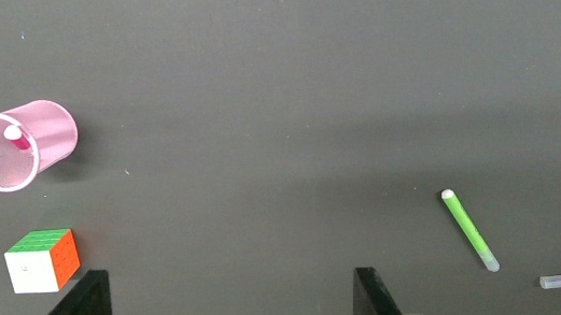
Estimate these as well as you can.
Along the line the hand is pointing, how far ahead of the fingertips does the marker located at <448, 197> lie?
35.3 cm or so.

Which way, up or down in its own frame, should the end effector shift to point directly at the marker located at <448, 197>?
You'd move down.

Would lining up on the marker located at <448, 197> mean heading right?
Yes.

